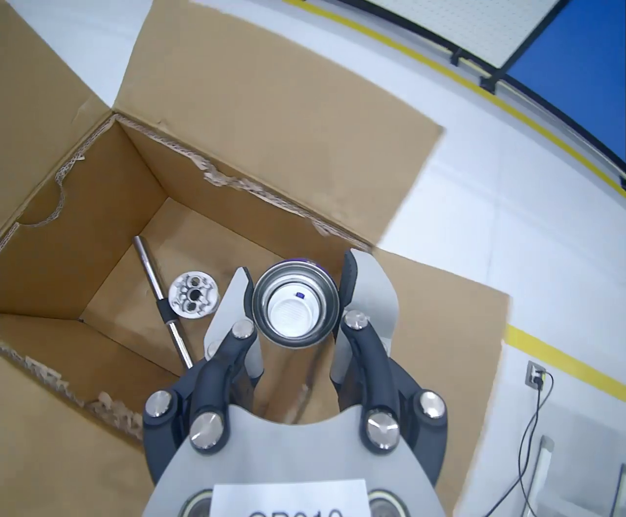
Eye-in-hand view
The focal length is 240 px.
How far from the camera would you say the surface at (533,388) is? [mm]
1055
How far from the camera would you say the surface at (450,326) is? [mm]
193
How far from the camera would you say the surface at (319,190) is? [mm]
214
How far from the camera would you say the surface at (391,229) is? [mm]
1126
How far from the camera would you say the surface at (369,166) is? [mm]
209
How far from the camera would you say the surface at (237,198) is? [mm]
258
